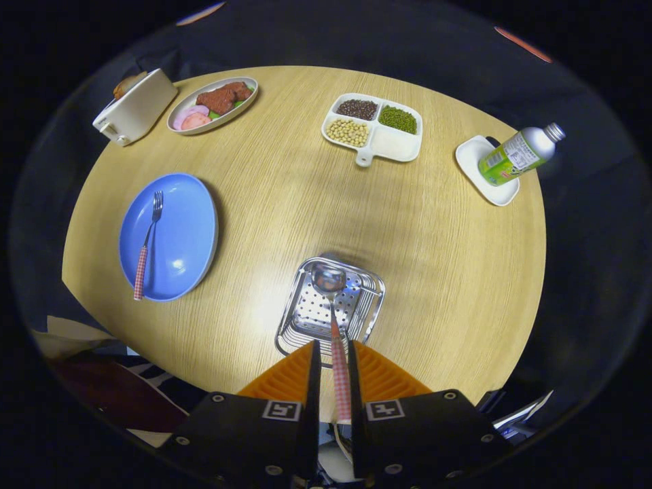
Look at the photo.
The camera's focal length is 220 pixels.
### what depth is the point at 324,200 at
284 mm

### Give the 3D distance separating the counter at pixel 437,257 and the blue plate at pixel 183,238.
351 mm

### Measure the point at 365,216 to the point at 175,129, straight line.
404 mm

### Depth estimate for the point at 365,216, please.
279 mm

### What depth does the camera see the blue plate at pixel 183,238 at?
268 mm

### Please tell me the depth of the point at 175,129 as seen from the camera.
296 mm

